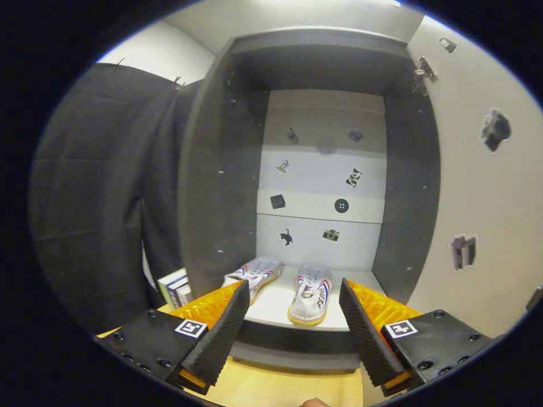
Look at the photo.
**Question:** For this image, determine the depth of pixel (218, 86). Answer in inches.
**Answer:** 11.7in

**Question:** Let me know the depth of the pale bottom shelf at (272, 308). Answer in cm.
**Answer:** 32.2cm

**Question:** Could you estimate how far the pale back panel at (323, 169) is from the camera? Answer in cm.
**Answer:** 49.3cm

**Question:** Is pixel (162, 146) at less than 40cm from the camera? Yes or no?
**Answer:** no

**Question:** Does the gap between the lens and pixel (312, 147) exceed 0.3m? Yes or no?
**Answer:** yes

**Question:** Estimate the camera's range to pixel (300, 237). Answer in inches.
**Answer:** 21.1in

